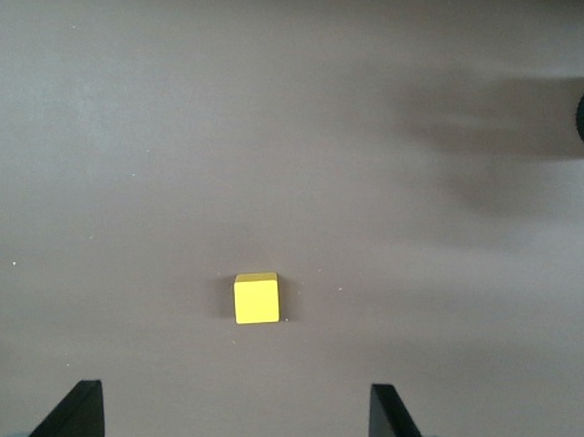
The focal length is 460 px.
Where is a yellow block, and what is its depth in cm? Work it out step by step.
Pixel: (257, 297)
Opposite edges: (234, 299), (280, 296)
Size in pixels = sqrt((280 - 234)^2 + (299 - 296)^2) = 46 px
Real size: about 5.3 cm
Distance from the camera = focal length * real size / size in pixels = 460 * 5.3 / 46 = 53.0 cm
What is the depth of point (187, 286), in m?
0.57
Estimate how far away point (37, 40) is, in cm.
54.6
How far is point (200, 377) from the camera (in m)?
0.59
